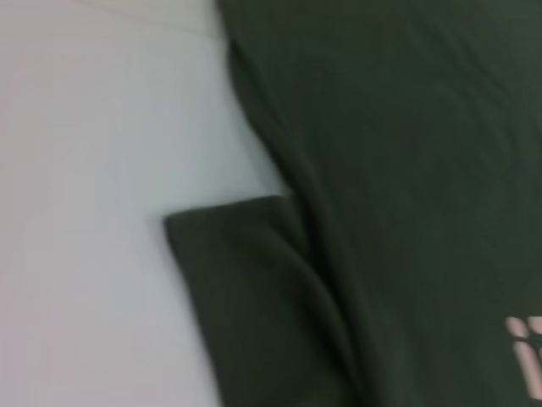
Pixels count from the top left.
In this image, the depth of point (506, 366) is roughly 30.7 cm.
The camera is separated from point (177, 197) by 26.8 cm.
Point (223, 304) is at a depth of 24.8 cm.
